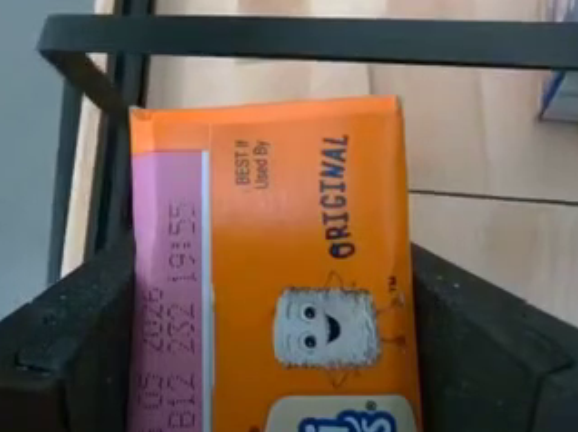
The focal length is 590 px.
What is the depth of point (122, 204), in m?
0.32
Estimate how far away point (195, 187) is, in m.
0.09
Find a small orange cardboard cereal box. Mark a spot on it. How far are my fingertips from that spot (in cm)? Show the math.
Where the fingertips would meet: at (261, 253), depth ~ 11.0 cm
Small orange cardboard cereal box: at (277, 378), depth ~ 8.0 cm
Forward = object depth - fingertip depth = 8.0 - 11.0 = -3.0 cm
Right of the fingertips ~ -0.1 cm
Down from the fingertips ~ 1.2 cm
Total distance = sqrt(forward**2 + right**2 + down**2) = sqrt((-3.0)**2 + (-0.1)**2 + 1.2**2) = 3.2 cm
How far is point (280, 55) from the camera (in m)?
0.14
